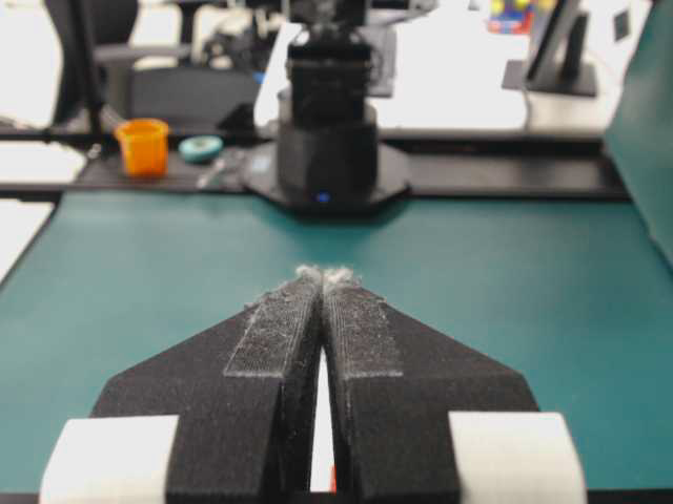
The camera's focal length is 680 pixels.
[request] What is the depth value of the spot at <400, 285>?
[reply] 0.688m
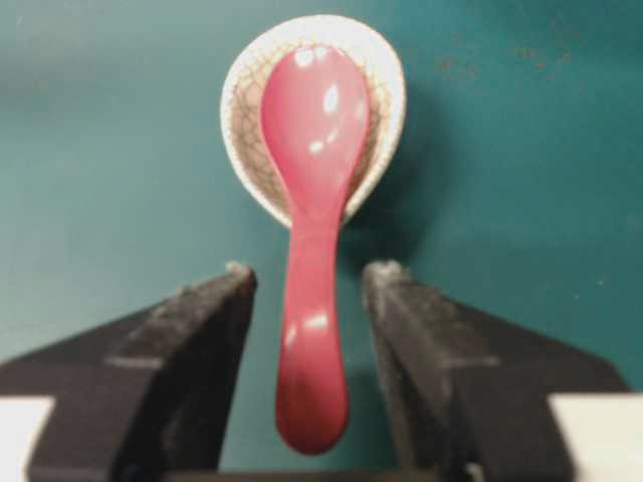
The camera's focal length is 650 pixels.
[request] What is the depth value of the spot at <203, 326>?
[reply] 0.107m
